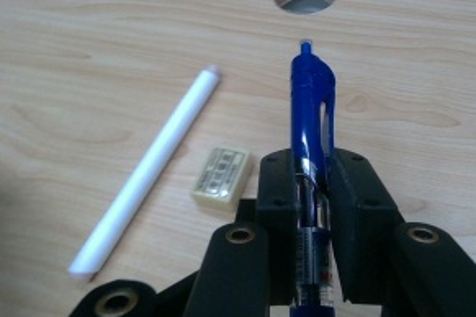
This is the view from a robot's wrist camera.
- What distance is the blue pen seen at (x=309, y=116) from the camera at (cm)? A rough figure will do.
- ~10 cm.
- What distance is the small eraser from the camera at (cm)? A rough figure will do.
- ~18 cm.
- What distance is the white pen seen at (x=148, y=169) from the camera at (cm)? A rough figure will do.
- ~19 cm.
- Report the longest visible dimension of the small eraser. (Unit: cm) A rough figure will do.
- ~3 cm.
